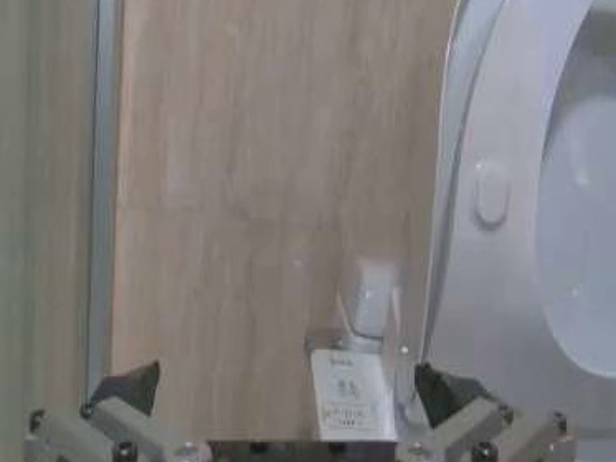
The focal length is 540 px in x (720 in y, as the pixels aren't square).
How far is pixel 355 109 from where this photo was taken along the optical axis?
765mm

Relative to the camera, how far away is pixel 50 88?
67.2cm

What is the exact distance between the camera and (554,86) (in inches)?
19.08

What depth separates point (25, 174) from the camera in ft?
2.13

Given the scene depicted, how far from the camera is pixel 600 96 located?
55.4 cm

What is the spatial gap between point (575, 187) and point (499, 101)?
14.1 cm

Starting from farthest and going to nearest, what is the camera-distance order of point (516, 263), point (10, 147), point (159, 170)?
point (159, 170) > point (10, 147) > point (516, 263)

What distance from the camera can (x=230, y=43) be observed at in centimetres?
72.2

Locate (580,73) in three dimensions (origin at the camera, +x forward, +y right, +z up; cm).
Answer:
(54.8, 26.8, 11.8)

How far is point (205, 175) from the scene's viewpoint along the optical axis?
74.2 cm

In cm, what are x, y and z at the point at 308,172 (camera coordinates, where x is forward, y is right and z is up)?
(76.3, -0.4, 6.4)

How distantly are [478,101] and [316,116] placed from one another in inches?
12.60

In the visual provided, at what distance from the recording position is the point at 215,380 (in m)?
0.81

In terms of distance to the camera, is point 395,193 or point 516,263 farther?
point 395,193

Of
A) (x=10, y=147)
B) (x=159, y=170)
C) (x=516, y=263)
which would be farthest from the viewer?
(x=159, y=170)

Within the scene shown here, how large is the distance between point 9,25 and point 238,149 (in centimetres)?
30.7

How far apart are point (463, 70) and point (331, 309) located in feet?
1.31

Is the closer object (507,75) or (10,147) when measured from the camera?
(507,75)

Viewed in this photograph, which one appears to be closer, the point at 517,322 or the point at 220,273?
the point at 517,322

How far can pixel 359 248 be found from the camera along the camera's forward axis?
79.1 centimetres

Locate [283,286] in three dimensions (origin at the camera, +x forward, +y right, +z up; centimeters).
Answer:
(79.8, -4.1, -6.0)

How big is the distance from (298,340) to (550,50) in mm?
473

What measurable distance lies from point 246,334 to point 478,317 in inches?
17.20
